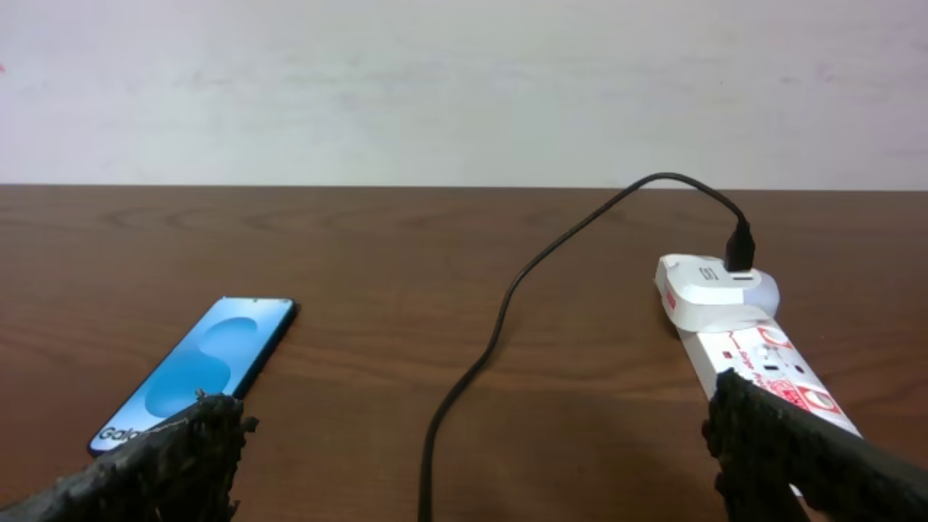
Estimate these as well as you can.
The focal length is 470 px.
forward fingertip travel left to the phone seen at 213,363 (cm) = 20.5
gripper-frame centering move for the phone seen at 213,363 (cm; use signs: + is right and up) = [-18.0, -13.9]
